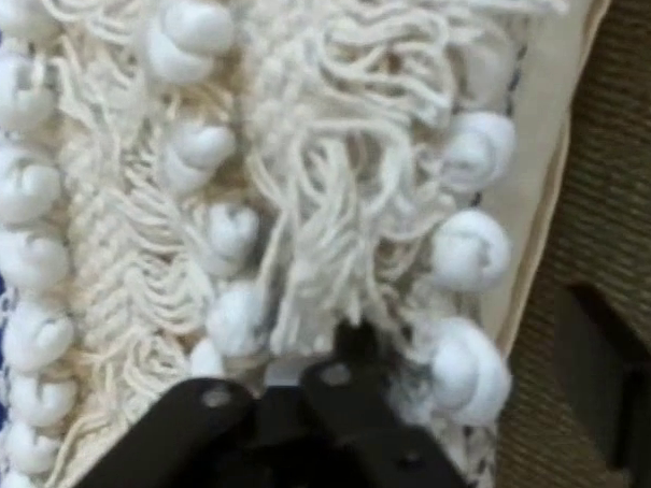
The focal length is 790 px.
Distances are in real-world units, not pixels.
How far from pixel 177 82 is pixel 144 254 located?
4.4 cm

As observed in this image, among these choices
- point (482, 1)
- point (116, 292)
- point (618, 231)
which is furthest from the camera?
point (618, 231)

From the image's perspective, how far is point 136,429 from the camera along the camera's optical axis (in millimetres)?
110

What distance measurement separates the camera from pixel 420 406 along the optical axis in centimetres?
15.0

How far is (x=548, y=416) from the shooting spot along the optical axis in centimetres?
25.5

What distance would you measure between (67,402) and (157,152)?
82 mm

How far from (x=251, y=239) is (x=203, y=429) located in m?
0.058

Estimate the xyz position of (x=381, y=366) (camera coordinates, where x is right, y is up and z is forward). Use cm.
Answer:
(1.0, -2.3, 14.6)

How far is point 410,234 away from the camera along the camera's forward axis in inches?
5.79

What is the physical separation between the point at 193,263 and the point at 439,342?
2.25 inches

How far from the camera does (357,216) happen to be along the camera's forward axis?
0.147 metres

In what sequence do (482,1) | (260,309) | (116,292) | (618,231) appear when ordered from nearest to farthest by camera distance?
(482,1)
(260,309)
(116,292)
(618,231)

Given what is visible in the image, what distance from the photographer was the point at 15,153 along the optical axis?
19.4 centimetres

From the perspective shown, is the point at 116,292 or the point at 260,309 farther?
the point at 116,292

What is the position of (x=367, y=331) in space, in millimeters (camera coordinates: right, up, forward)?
(8, -16, 143)

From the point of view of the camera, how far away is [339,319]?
6.05 inches

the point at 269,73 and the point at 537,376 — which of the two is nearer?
the point at 269,73

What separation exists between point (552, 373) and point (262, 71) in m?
0.148

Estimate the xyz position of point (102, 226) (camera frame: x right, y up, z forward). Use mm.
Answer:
(-54, 4, 190)

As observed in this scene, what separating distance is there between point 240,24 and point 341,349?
0.217ft

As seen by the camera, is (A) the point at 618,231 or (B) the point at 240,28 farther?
(A) the point at 618,231

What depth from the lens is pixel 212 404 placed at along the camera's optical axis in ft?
0.377

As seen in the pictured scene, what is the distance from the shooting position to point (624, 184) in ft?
0.732
